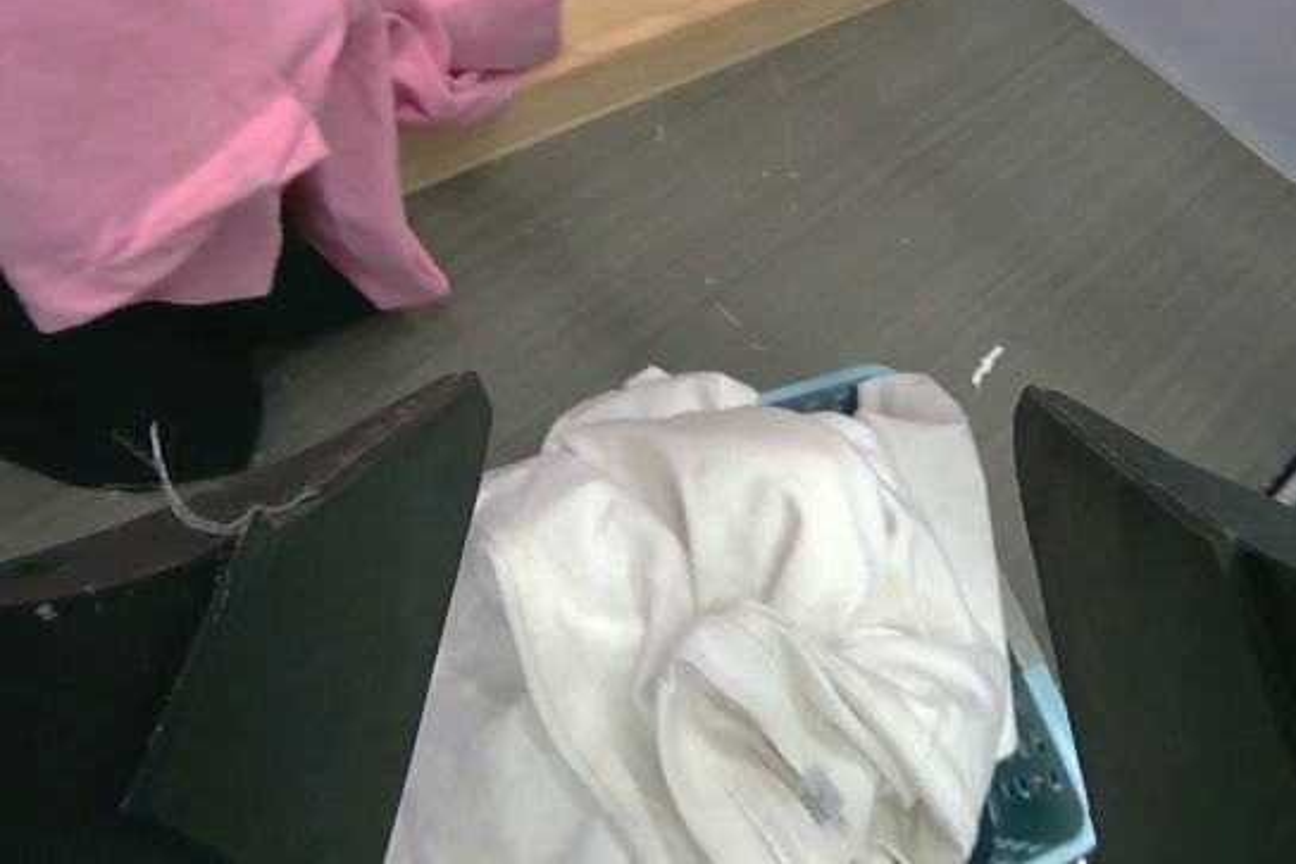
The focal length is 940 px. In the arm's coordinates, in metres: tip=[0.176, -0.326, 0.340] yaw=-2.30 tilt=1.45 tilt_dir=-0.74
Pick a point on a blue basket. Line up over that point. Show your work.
Blue basket: pixel (1035, 822)
Where the gripper would land: (693, 624)
Error right in the picture ~ 0.136 m
Error up in the picture ~ -0.044 m
Picture right, in the arm's axes = (cos(yaw), sin(yaw)) = (cos(-2.30), sin(-2.30)) = (-0.666, -0.746)
Picture up, in the arm's axes = (-sin(yaw), cos(yaw)) = (0.746, -0.666)
Move = error right * picture right + error up * picture up = 0.136 * (-0.666, -0.746) + (-0.044) * (0.746, -0.666) = (-0.123, -0.072) m
Target = tip + move = (0.176, -0.326) + (-0.123, -0.072) = (0.053, -0.398) m
Distance to move = sqrt((-0.123)**2 + (-0.072)**2) = 0.143 m
Lined up before the move (within 0.02 m)? 0.143 >= 0.02, so no
